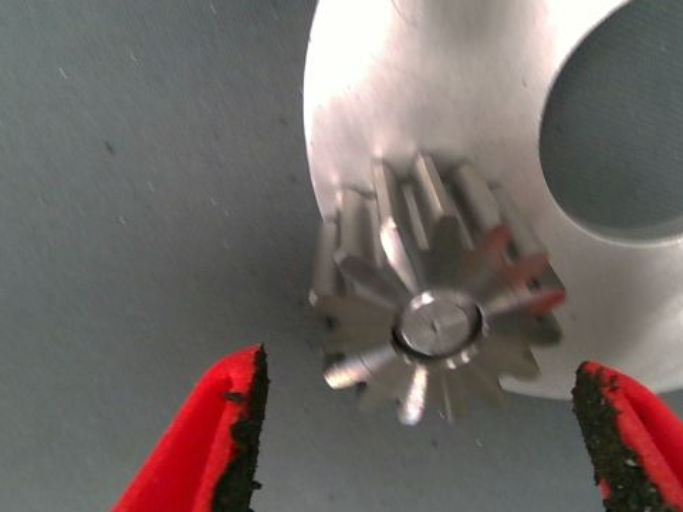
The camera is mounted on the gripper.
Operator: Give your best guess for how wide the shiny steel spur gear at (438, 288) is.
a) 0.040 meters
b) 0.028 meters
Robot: a)
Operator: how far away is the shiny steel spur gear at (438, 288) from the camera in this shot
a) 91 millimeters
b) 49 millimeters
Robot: a)
